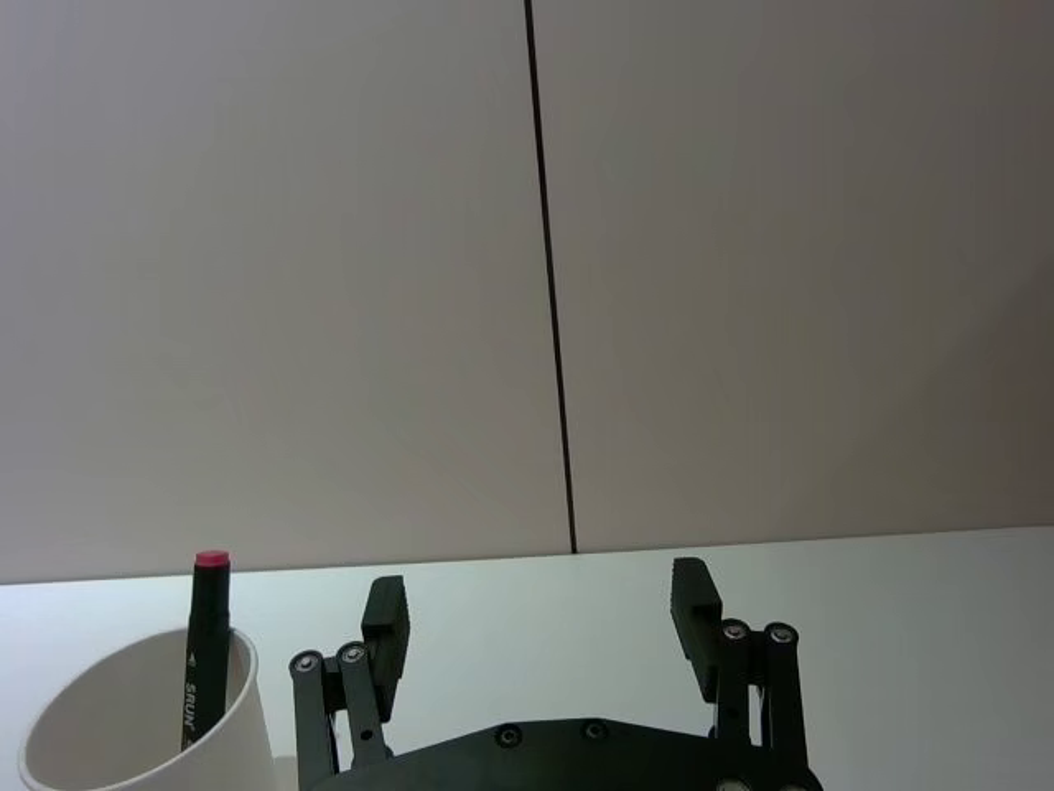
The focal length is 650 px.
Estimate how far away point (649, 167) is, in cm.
39.7
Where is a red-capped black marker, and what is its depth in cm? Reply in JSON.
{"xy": [209, 618], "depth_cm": 29.1}
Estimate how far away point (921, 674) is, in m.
0.39
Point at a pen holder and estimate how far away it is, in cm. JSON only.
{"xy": [107, 734], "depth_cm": 29.4}
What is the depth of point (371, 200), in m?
0.41
